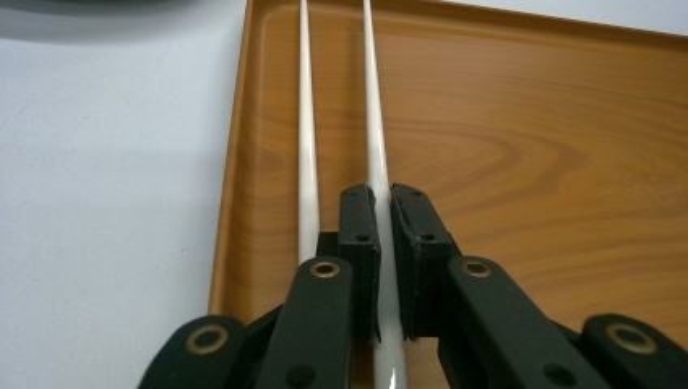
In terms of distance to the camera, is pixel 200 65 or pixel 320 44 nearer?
pixel 200 65

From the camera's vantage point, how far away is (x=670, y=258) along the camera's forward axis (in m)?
0.135

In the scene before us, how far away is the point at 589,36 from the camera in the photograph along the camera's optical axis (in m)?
0.253

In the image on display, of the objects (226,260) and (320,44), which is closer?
(226,260)

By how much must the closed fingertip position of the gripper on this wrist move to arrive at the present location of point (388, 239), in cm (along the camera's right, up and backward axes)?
(0.2, -0.4, 1.9)

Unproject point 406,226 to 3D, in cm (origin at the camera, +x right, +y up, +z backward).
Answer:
(1.5, -0.7, -8.3)

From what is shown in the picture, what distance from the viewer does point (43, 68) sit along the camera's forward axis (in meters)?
0.142

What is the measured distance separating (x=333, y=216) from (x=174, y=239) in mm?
49

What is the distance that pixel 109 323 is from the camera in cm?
8.9

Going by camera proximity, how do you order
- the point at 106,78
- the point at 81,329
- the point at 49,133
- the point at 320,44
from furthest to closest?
1. the point at 320,44
2. the point at 106,78
3. the point at 49,133
4. the point at 81,329

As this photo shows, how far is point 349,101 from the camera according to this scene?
0.160 meters

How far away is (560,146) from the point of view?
167 mm

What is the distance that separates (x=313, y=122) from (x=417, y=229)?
0.258 feet

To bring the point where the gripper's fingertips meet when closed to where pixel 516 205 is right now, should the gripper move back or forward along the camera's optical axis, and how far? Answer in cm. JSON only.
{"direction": "forward", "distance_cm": 2.4}

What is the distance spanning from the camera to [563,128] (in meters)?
0.177

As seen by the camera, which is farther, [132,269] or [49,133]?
[49,133]

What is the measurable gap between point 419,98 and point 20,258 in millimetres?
160

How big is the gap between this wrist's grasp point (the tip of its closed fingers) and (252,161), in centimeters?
4.9

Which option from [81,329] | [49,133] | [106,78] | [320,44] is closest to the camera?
[81,329]

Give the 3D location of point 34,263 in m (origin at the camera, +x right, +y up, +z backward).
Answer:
(-0.084, -0.019, -0.095)

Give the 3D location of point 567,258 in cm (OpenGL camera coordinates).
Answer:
(8.0, -2.3, -12.5)

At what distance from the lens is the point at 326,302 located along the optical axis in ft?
0.197

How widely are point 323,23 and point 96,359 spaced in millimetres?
187

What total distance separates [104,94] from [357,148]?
0.103 m

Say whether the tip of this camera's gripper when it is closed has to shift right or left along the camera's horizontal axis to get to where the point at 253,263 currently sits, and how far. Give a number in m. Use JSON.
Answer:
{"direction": "left", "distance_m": 0.036}

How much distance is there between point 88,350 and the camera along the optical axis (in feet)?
0.279

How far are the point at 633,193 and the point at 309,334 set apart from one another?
16.9 centimetres
